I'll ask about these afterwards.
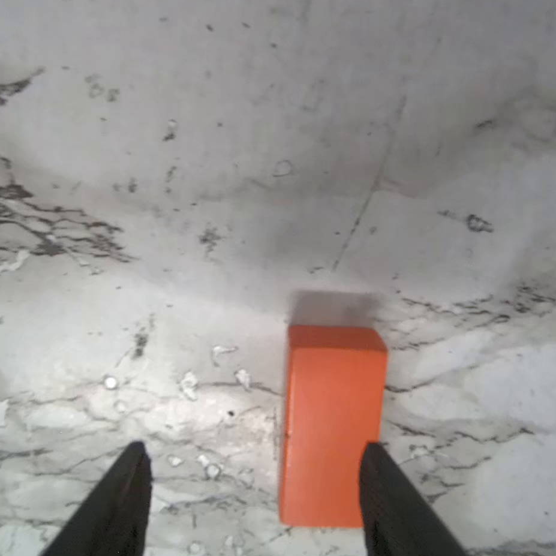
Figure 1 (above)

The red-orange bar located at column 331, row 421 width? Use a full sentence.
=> To grasp the red-orange bar located at column 331, row 421, the gripper must open about 2.9 centimetres.
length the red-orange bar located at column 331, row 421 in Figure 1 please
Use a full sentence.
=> Taking its longest dimension, the red-orange bar located at column 331, row 421 in Figure 1 measures about 6.1 centimetres.
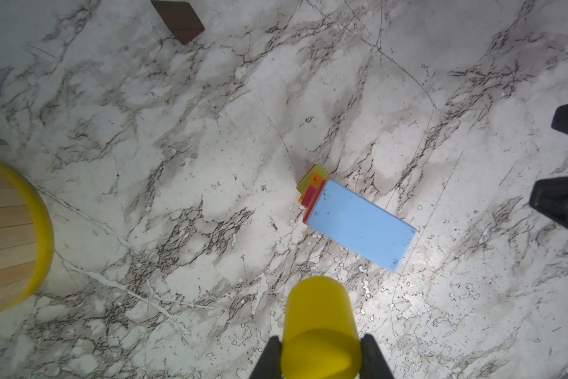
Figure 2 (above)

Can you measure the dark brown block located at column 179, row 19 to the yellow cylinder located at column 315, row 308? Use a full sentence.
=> From the dark brown block located at column 179, row 19 to the yellow cylinder located at column 315, row 308 it is 28.1 centimetres.
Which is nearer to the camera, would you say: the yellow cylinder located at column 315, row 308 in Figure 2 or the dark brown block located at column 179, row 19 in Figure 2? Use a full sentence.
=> Looking at the yellow cylinder located at column 315, row 308 in Figure 2 and the dark brown block located at column 179, row 19 in Figure 2, what sits nearer the lens is the yellow cylinder.
